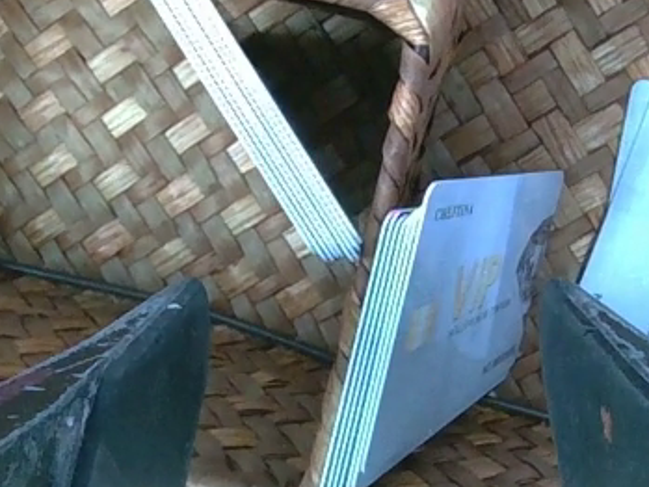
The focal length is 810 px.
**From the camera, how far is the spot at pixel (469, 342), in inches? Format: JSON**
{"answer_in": 7.2}

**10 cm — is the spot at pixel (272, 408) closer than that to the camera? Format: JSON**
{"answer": false}

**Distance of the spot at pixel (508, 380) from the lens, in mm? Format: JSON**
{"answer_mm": 218}

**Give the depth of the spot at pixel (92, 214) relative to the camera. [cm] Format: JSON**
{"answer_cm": 23.3}

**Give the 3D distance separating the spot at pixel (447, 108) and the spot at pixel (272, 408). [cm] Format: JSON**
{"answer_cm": 8.7}

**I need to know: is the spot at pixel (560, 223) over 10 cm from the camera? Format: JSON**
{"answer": true}

